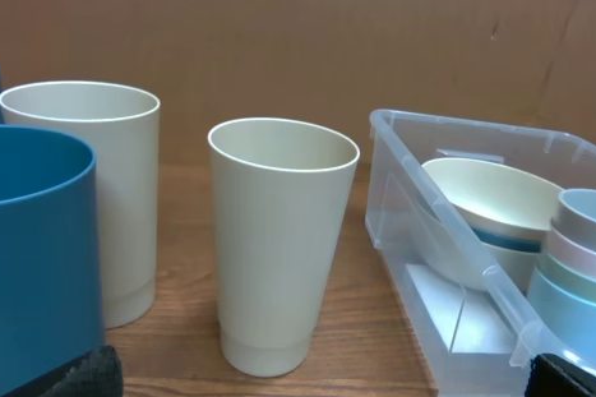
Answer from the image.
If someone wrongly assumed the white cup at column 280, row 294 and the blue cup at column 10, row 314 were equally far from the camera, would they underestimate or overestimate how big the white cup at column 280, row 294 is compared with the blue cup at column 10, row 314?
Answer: Underestimate
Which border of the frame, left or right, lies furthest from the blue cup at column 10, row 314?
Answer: Right
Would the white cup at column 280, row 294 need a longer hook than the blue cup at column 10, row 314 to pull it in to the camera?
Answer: Yes
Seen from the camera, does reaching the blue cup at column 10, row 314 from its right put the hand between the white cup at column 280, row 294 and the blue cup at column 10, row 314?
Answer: Yes
